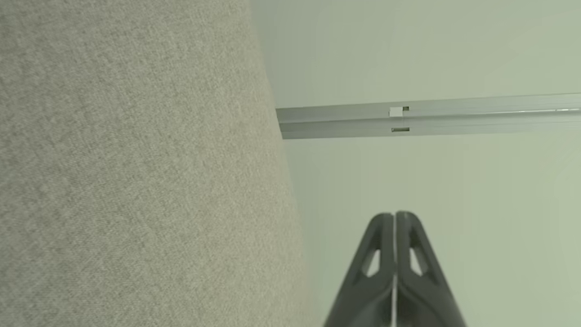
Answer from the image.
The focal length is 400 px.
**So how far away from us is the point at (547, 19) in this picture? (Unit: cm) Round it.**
Approximately 60 cm.

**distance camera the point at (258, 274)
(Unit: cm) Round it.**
Approximately 35 cm.

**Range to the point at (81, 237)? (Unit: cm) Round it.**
Approximately 19 cm.

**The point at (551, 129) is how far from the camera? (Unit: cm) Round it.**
Approximately 67 cm.

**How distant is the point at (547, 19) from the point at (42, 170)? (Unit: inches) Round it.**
Approximately 28 in.

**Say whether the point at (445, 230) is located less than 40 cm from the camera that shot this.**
No.

